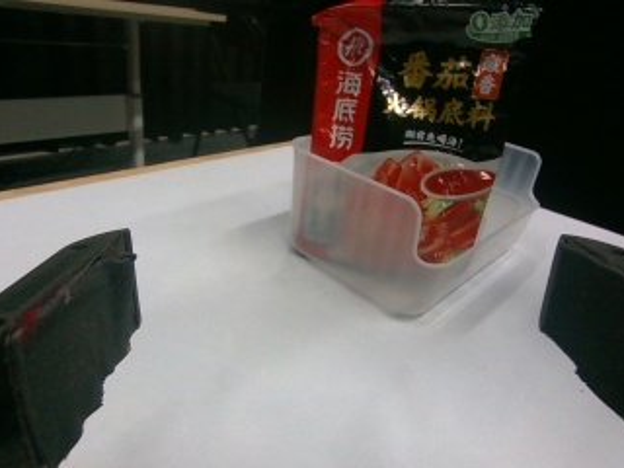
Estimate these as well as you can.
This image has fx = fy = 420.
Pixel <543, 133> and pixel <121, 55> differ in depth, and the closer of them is pixel <543, 133>.
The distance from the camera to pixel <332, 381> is 24.5 centimetres.
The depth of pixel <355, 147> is 32.6 centimetres.
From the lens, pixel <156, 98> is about 236.3 centimetres away.
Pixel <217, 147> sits 253.5 centimetres from the camera.
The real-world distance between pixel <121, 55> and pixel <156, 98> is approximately 43.0 centimetres.
